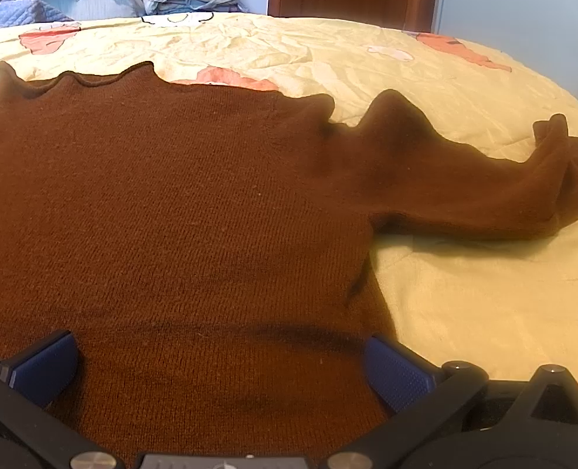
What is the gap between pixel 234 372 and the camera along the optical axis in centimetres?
13.3

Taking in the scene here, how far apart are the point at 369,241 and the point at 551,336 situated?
9.5 centimetres

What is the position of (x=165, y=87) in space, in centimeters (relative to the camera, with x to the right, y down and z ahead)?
(-9.5, -11.6, 31.9)

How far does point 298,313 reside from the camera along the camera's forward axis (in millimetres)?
154

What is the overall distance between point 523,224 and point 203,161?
17.7 cm

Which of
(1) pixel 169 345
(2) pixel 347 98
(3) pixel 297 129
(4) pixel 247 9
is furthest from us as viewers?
(4) pixel 247 9

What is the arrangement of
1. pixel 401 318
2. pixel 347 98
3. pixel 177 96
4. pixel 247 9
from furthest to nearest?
pixel 247 9, pixel 347 98, pixel 177 96, pixel 401 318

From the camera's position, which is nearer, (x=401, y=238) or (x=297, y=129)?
(x=401, y=238)

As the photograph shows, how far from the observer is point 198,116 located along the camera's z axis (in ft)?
0.91

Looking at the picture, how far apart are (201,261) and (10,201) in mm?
110

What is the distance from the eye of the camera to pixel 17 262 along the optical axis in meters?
0.16

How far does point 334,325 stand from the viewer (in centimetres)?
15.1

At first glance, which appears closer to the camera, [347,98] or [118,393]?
[118,393]

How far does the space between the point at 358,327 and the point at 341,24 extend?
58.7 centimetres

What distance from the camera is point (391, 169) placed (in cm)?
24.1

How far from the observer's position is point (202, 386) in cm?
12.7

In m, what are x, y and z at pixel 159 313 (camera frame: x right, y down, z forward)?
(-0.045, 0.028, 0.148)

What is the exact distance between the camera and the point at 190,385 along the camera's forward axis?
0.13 metres

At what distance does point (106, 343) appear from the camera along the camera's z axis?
0.13 m

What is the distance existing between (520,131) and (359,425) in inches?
13.05

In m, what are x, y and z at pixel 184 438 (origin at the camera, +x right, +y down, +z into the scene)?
(-0.028, 0.059, 0.114)

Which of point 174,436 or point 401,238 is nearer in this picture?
point 174,436

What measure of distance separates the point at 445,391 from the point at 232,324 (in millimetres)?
85
